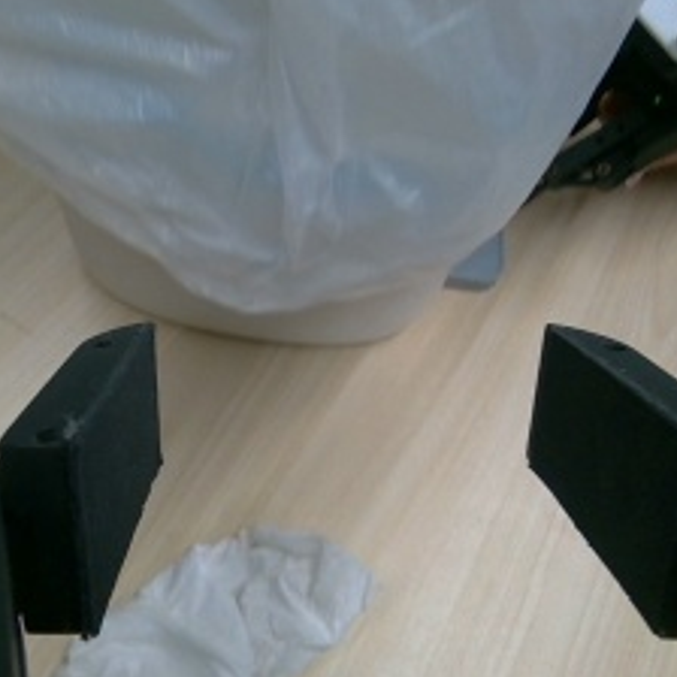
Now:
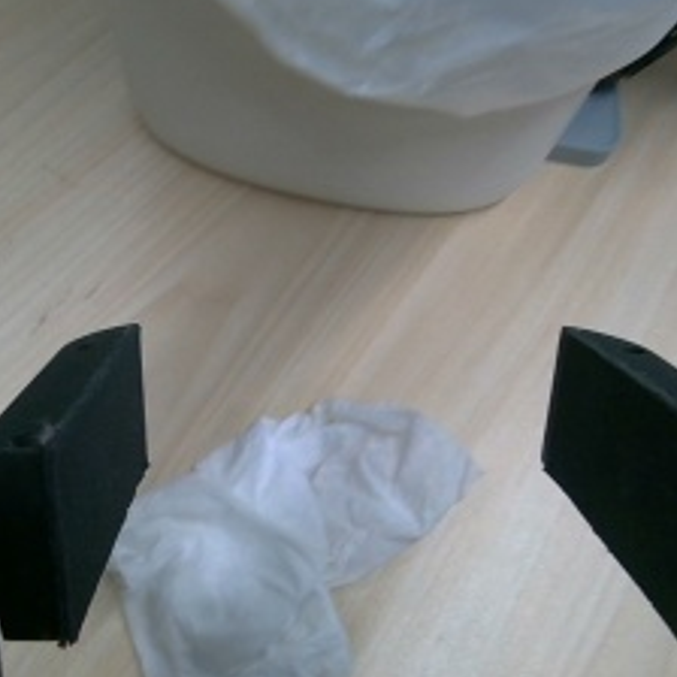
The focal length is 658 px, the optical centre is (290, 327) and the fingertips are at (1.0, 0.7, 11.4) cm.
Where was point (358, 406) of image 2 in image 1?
[276, 532]
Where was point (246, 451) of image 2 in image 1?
[182, 576]
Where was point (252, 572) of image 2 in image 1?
out of view
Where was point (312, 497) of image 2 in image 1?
[239, 615]
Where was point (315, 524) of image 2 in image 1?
[241, 639]
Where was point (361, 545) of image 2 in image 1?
[281, 655]
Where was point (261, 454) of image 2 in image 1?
[195, 578]
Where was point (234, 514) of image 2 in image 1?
[173, 635]
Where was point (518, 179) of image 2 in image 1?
[419, 307]
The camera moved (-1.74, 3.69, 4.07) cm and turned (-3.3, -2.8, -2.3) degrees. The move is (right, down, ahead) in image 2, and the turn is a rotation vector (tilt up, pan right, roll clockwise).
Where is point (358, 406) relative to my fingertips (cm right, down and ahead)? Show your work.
Same point in image 1: (276, 532)
Lens distortion: small
Without the rotation = (276, 532) rotated by (3.3, 2.8, 2.3) degrees = (301, 491)
Parallax in y = 491 - 406 = 85 px
Pixels from centre = 491 - 327 = 164 px
Depth = (focal length * move down - pixels from centre * move ahead) / parallax = (658 * 3.69 - 164 * 4.07) / 85 = (2428.02 - 667.48) / 85 = 1760.54 / 85 = 20.7 cm
Right of the camera = (x - centre x) * depth / focal length = (358 - 290) * 20.7 / 658 = 2.1 cm
Down from the camera = (y - centre y) * depth / focal length = (406 - 327) * 20.7 / 658 = 2.5 cm
From the fingertips = (right, down, depth) - fingertips = (2.1, 2.5, 20.7) - (1.0, 0.7, 11.4) = (1.1, 1.8, 9.3) cm
Between the fingers? no
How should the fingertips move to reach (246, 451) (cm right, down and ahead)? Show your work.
Same point in image 1: (182, 576)
Lens distortion: small
Without the rotation = (182, 576) rotated by (3.3, 2.8, 2.3) degrees = (208, 528)
Parallax in y = 528 - 451 = 77 px
Pixels from centre = 528 - 327 = 201 px
Depth = (focal length * move down - pixels from centre * move ahead) / parallax = (658 * 3.69 - 201 * 4.07) / 77 = (2428.02 - 818.07) / 77 = 1609.95 / 77 = 20.9 cm
Right of the camera = (x - centre x) * depth / focal length = (246 - 290) * 20.9 / 658 = -1.4 cm
Down from the camera = (y - centre y) * depth / focal length = (451 - 327) * 20.9 / 658 = 3.9 cm
From the fingertips = (right, down, depth) - fingertips = (-1.4, 3.9, 20.9) - (1.0, 0.7, 11.4) = (-2.4, 3.2, 9.5) cm
Between the fingers? no
